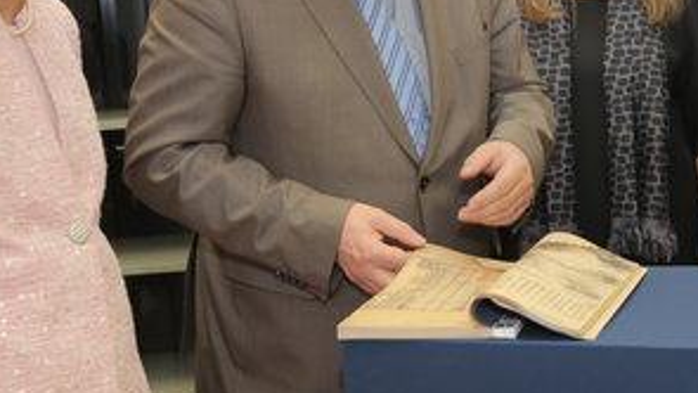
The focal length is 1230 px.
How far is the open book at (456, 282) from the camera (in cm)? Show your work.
Edges: (338, 335), (644, 269)
Real size ≈ 32.4 cm
Apparent size = √((644 - 338)² + (335 - 269)²) = 313 px
Depth = focal length × real size / apparent size = 1230 × 32.4 / 313 = 127.3 cm
